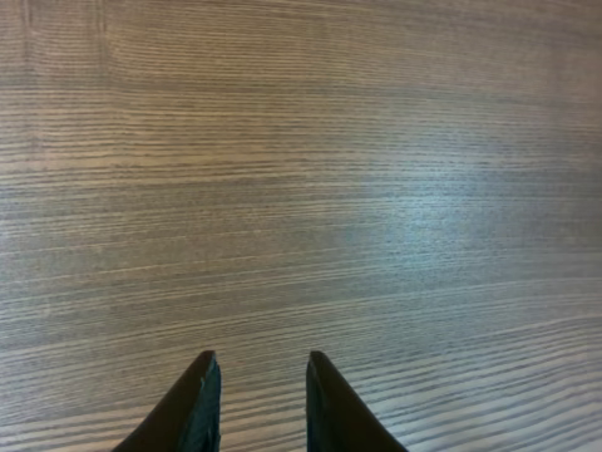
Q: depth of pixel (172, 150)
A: roughly 22.5 centimetres
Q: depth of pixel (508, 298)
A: roughly 31.7 centimetres
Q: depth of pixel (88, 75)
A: roughly 20.8 centimetres
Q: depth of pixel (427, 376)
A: roughly 28.7 centimetres
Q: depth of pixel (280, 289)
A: roughly 24.7 centimetres
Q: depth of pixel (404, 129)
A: roughly 28.6 centimetres
